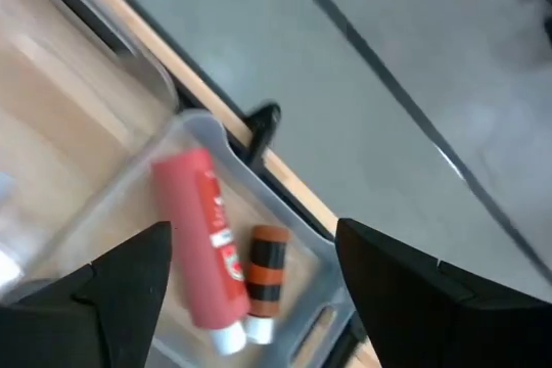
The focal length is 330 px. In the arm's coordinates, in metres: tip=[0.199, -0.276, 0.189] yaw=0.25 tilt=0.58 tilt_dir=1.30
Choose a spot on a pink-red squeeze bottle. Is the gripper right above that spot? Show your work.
Pink-red squeeze bottle: at (189, 198)
Where the gripper would land: (183, 231)
Gap right in the image ~ 0.003 m
Gap up in the image ~ 0.025 m
Image right, in the arm's axes = (cos(yaw), sin(yaw)) = (cos(0.25), sin(0.25)) = (0.969, 0.247)
Image up, in the arm's axes = (-sin(yaw), cos(yaw)) = (-0.247, 0.969)
Move = gap right * image right + gap up * image up = 0.003 * (0.969, 0.247) + 0.025 * (-0.247, 0.969) = (-0.003, 0.025) m
Goal = tip + move = (0.199, -0.276) + (-0.003, 0.025) = (0.196, -0.251) m
Distance to move = sqrt((-0.003)**2 + 0.025**2) = 0.025 m
Lined up (within 0.02 m)? 0.025 >= 0.02, so no
